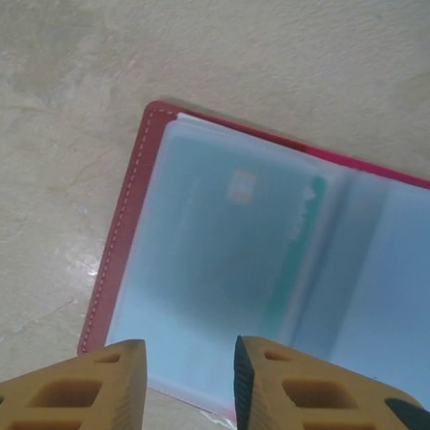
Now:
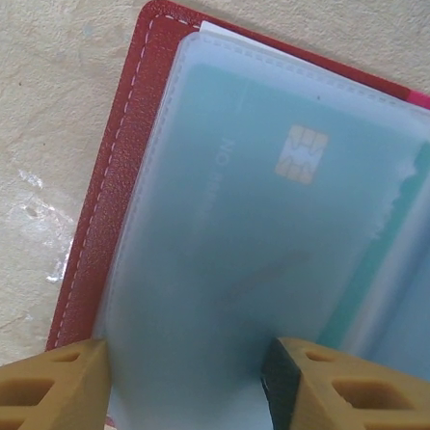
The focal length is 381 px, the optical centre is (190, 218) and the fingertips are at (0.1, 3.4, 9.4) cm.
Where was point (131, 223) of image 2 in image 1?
[138, 235]
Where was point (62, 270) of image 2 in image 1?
[97, 268]
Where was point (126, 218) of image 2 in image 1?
[136, 232]
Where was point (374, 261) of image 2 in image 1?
[295, 255]
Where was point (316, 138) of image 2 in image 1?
[250, 177]
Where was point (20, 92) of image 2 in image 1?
[75, 155]
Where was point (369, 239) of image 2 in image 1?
[290, 240]
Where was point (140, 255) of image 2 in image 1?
[144, 253]
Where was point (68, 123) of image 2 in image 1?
[103, 173]
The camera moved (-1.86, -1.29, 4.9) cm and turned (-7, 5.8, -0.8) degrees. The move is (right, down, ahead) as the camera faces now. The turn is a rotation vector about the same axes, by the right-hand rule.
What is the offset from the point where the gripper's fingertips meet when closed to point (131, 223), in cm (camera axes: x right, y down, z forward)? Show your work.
In image 1: (138, 235)
Lens distortion: small
With the camera's turn undone = (138, 235) rotated by (7, -5.8, 0.8) degrees = (98, 187)
Disparity in y = 187 − 223 = -36 px
Pixels from centre = 187 − 218 = -31 px
Depth = (focal length × move down − pixels from centre × move ahead) ÷ disparity = (381 × (-1.29) − (-31) × 4.9) ÷ (-36) = (-491.49 − (-151.9)) ÷ (-36) = -339.59 ÷ (-36) = 9.4 cm
Right of the camera = (x − centre x) × depth ÷ focal length = (131 − 190) × 9.4 ÷ 381 = -1.5 cm
Down from the camera = (y − centre y) × depth ÷ focal length = (223 − 218) × 9.4 ÷ 381 = 0.1 cm
Offset = (right, down, depth) − fingertips = (-1.5, 0.1, 9.4) − (0.1, 3.4, 9.4) = (-1.6, -3.3, 0.0) cm
Between the fingers? no
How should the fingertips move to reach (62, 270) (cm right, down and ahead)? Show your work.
In image 1: (97, 268)
Lens distortion: small
With the camera's turn undone = (97, 268) rotated by (7, -5.8, 0.8) degrees = (56, 220)
Disparity in y = 220 − 270 = -50 px
Pixels from centre = 220 − 218 = 2 px
Depth = (focal length × move down − pixels from centre × move ahead) ÷ disparity = (381 × (-1.29) − 2 × 4.9) ÷ (-50) = (-491.49 − 9.8) ÷ (-50) = -501.29 ÷ (-50) = 10.0 cm
Right of the camera = (x − centre x) × depth ÷ focal length = (62 − 190) × 10.0 ÷ 381 = -3.4 cm
Down from the camera = (y − centre y) × depth ÷ focal length = (270 − 218) × 10.0 ÷ 381 = 1.4 cm
Offset = (right, down, depth) − fingertips = (-3.4, 1.4, 10.0) − (0.1, 3.4, 9.4) = (-3.5, -2.0, 0.6) cm
Between the fingers? maybe
